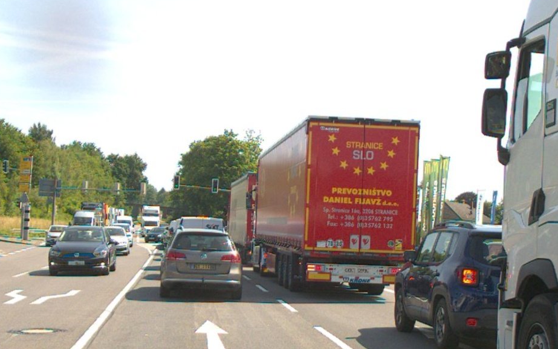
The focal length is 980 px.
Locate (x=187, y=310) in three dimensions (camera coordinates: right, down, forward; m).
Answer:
(-1.65, 2.33, 17.41)

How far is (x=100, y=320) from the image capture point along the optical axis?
1519 cm

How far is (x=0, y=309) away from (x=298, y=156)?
9.21 m

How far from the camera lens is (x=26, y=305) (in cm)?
1781

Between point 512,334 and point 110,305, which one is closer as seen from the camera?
point 512,334

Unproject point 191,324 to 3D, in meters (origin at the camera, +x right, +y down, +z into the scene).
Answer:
(-1.35, 2.22, 15.04)

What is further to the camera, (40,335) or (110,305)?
(110,305)

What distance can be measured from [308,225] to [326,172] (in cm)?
128

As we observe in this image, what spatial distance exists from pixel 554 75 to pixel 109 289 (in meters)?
16.1

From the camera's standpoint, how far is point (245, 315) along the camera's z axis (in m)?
17.0

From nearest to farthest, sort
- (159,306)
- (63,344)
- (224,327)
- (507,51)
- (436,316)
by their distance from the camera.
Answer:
(507,51), (63,344), (436,316), (224,327), (159,306)

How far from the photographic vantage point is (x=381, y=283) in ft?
81.3

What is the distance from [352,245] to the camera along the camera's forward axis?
22217mm

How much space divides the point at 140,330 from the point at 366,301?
8170mm

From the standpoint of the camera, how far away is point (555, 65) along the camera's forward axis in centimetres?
788

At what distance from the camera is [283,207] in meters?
27.1

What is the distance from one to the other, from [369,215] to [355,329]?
24.9 ft

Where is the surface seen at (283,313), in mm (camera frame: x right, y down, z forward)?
(91, 2400, 17677)

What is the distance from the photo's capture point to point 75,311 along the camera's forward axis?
16.8m

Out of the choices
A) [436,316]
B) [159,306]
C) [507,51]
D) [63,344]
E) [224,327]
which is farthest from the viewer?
[159,306]

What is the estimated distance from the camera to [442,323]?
12812 mm

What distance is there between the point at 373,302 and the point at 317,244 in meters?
1.86
